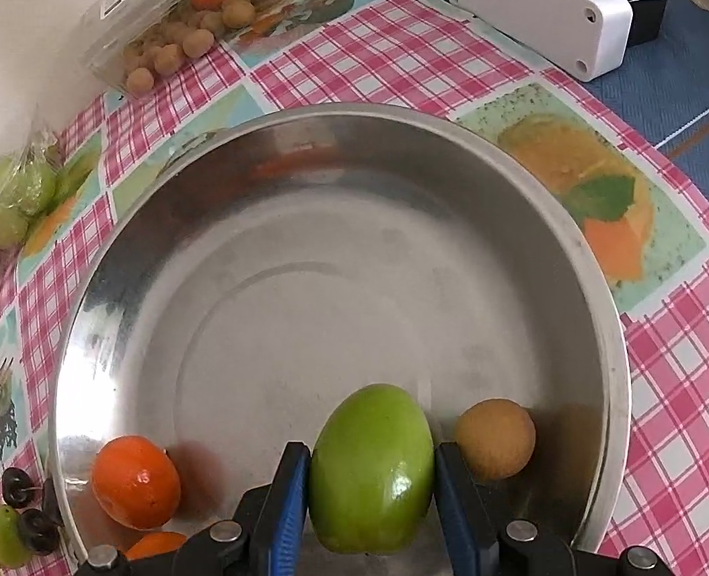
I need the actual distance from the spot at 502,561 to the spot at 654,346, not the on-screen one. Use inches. In the real scene, the spot at 502,561 and the spot at 654,346 are separated by 3.9 inches, point to point.
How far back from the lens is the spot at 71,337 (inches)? Along the camera's viewing axis, the spot at 71,337 is 6.5 inches out.
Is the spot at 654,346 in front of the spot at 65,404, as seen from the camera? yes
